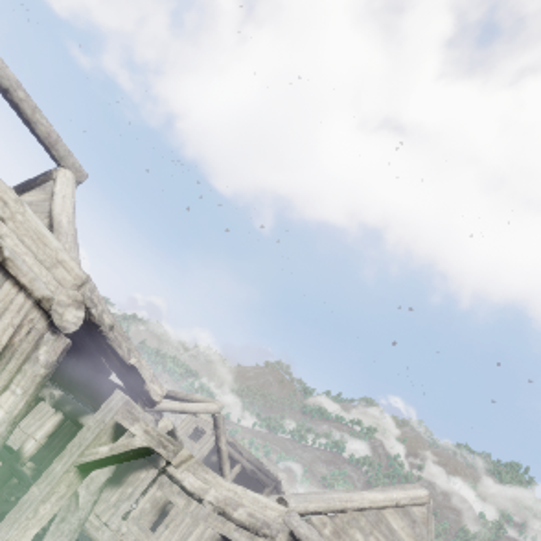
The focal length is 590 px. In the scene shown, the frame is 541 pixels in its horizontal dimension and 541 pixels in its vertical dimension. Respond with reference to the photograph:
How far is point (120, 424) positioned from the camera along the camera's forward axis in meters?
5.95

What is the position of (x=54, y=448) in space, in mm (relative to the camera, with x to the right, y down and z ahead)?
(-7398, 6072, 18652)

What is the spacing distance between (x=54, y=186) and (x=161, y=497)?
8.34m

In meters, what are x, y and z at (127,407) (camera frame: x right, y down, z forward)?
(-1.56, 1.49, 6.09)

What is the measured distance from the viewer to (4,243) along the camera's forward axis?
729 centimetres

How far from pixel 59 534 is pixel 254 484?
1230 inches

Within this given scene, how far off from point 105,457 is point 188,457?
3.36ft

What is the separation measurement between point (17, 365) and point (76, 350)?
279 centimetres

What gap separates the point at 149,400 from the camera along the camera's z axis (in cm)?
929

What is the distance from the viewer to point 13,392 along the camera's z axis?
7.49 meters

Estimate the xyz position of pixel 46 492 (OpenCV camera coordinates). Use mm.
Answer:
(-2341, 2322, 5662)

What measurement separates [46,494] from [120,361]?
3240 millimetres

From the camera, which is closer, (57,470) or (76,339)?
(57,470)

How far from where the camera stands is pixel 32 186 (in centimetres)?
1271

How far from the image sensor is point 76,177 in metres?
12.6

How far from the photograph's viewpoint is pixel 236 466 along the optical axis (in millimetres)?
35945

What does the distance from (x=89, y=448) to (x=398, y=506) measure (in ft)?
37.1

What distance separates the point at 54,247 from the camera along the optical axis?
7880mm

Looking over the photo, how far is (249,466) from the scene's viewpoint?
36.0m
